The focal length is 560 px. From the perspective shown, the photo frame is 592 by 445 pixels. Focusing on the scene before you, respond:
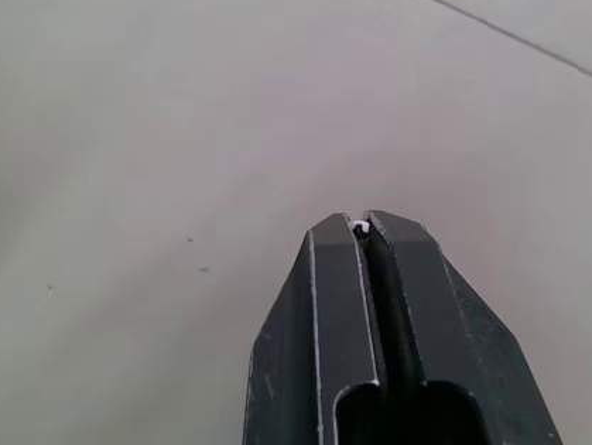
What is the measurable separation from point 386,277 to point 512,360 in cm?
1.8

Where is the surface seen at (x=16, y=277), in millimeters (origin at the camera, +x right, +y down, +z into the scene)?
(-69, 14, 139)

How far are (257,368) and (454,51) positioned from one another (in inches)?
5.59

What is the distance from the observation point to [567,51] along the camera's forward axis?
171mm

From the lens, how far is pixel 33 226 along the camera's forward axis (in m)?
0.147

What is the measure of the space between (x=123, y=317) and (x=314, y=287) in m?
0.074

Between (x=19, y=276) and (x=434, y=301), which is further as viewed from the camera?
(x=19, y=276)

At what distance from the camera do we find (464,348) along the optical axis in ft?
0.202

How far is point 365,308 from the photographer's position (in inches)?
2.61

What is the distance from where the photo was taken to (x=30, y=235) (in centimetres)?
14.5

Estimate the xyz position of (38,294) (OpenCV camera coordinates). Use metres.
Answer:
(-0.062, 0.017, 0.136)

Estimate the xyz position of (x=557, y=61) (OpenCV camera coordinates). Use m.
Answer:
(0.080, -0.050, 0.169)

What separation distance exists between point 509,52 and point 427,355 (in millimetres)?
142

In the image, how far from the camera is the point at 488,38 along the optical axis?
178 millimetres

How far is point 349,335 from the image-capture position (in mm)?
63

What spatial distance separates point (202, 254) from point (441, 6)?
12.2cm

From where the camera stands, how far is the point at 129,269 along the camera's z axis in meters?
0.137

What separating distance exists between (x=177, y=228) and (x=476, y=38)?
0.371 feet

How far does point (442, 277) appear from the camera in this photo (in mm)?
70
